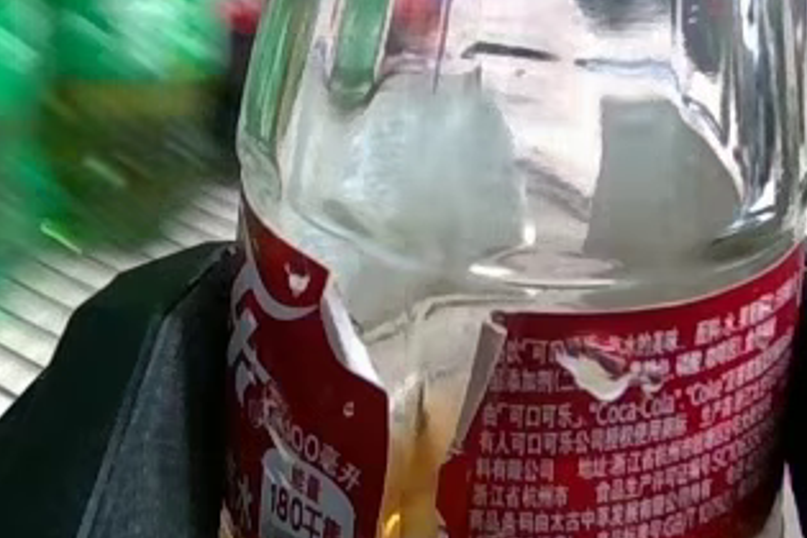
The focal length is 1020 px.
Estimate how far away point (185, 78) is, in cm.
31.9
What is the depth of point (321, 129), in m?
0.077
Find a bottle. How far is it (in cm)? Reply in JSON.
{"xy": [600, 318], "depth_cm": 7.0}
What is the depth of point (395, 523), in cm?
7.5
